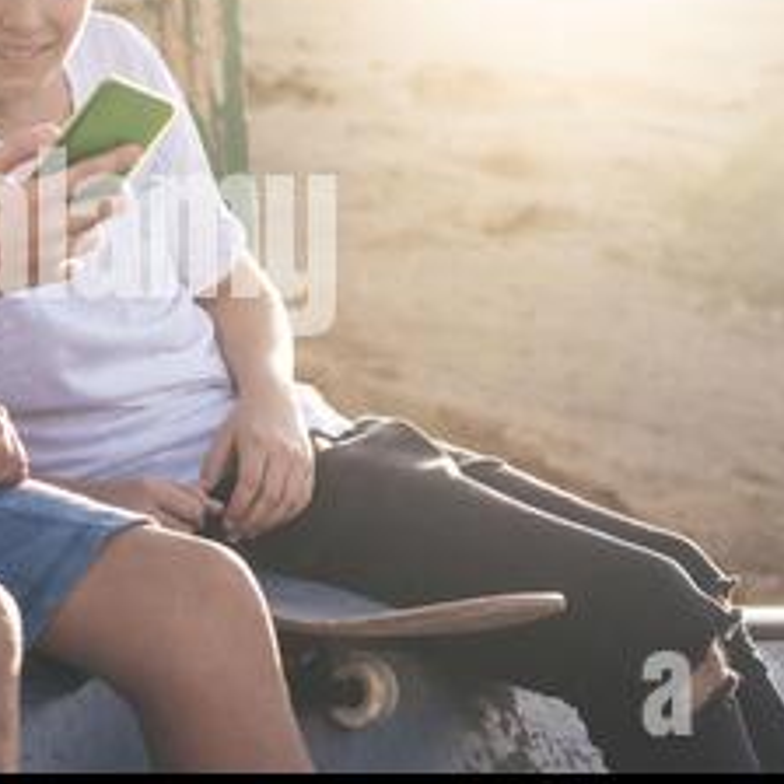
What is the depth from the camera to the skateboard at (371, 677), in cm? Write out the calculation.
Edge pixels: (263, 588), (564, 606)
True span across the view ≈ 33.6 cm
Span in pixels = √((564 − 263)² + (606 − 588)²) = 302 px
Focal length ≈ 2220 px
Depth = focal length × true span / span in pixels = 2220 × 33.6 / 302 = 247.0 cm
